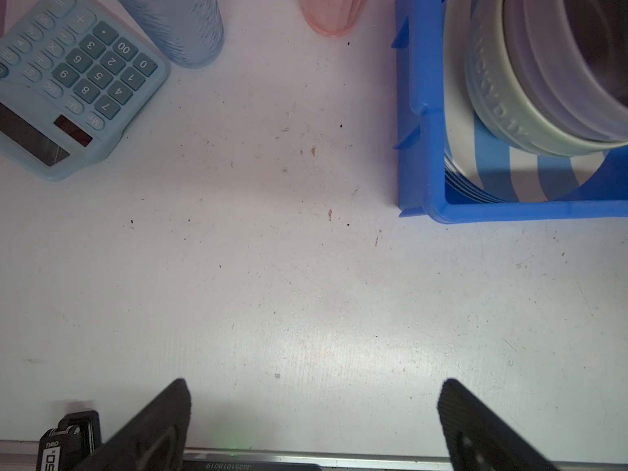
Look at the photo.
Could you check whether the gripper is right or left of the blue-and-white striped round plate near (515, 174) in this image?
Answer:
Left
State whether the pale teal calculator appears to the left or right of the gripper in the photo.
Answer:
Left
Which sideways direction, as seen in the image, moves the gripper away from the lavender bowl near (548, 85)?
Answer:
Left
The lavender bowl near (548, 85) is where the pale teal calculator needs to go. Does it have to move closer to the camera or farther from the camera?
Answer:
Closer
Up or down in the image: which way must the blue-and-white striped round plate near (515, 174) move to reach the pale teal calculator?
Answer:
Up
Ignoring left and right, is the blue-and-white striped round plate near (515, 174) up or down from the lavender bowl near (548, 85) in the picture?
Answer:
Down
